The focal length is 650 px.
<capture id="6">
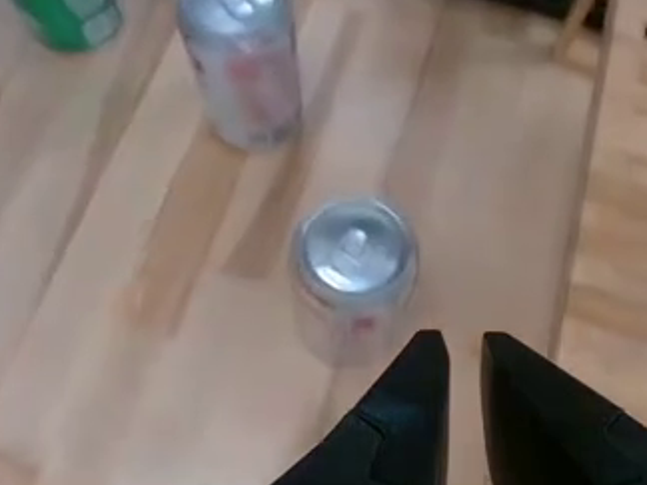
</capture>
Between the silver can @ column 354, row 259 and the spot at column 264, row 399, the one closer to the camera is the silver can @ column 354, row 259.
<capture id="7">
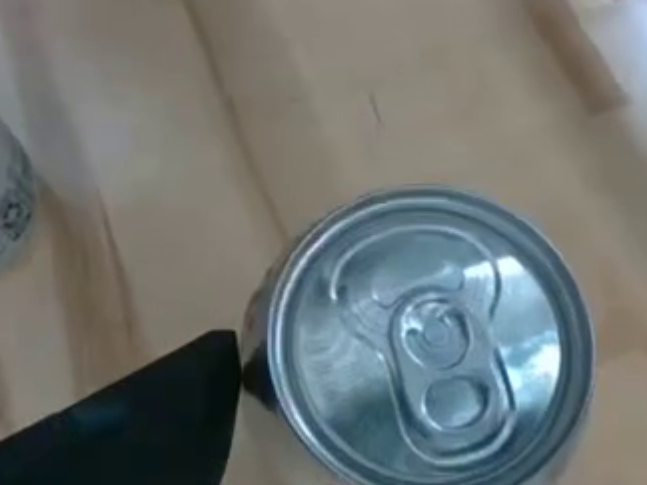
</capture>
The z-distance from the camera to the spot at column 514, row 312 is 11 centimeters.
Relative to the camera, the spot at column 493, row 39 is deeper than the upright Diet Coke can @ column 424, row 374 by 18 centimeters.
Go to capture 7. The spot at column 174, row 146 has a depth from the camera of 25 centimeters.
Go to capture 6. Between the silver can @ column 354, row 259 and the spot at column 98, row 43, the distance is 29 centimeters.
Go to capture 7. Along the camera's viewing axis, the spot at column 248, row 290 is 23 centimeters out.
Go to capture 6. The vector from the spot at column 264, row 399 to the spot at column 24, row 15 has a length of 30 centimeters.
